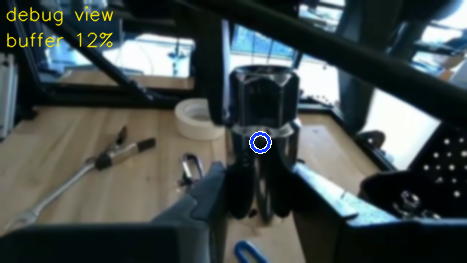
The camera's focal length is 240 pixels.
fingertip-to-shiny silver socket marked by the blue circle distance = 3 cm
